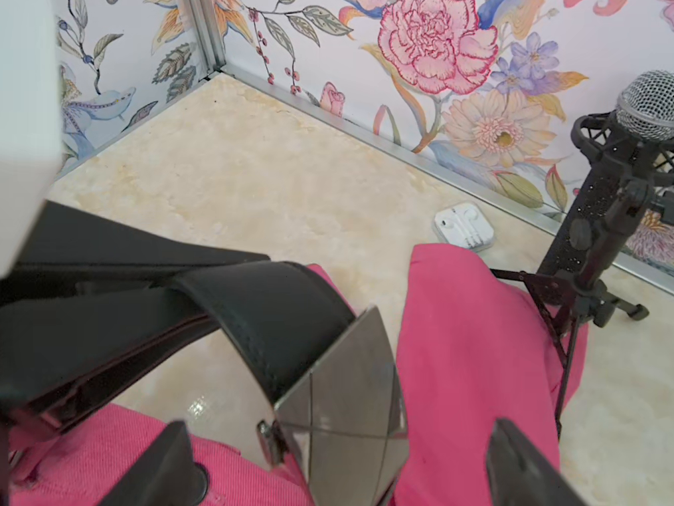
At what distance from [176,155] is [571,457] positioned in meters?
0.58

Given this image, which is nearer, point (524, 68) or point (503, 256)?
point (524, 68)

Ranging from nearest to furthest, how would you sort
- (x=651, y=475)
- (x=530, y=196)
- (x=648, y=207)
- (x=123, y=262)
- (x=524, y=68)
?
1. (x=123, y=262)
2. (x=648, y=207)
3. (x=651, y=475)
4. (x=524, y=68)
5. (x=530, y=196)

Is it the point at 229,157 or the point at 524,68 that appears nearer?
the point at 524,68

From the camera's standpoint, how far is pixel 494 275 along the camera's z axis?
46.8 cm

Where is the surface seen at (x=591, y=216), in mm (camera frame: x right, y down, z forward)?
(226, -33, 393)

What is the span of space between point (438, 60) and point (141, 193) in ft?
1.39

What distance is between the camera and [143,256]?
0.13 metres

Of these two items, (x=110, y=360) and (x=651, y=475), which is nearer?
(x=110, y=360)

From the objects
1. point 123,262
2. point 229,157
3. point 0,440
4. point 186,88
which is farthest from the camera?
point 186,88

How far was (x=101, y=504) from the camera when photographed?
0.08m

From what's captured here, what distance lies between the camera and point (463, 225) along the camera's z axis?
522 mm

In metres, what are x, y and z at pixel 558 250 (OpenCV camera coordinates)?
(0.217, -0.005, 0.439)

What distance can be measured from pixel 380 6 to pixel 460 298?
0.34 metres

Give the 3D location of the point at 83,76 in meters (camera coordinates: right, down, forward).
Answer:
(-0.392, -0.257, 0.664)

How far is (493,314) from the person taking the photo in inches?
16.62

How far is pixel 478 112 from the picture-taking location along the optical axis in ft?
1.73

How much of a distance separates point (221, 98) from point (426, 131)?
0.35 meters

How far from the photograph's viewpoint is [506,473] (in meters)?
0.09

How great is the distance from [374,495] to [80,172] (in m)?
0.65

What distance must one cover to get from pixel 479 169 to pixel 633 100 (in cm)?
25.9

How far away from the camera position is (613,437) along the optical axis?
40.5cm

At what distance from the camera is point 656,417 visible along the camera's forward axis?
0.41 m
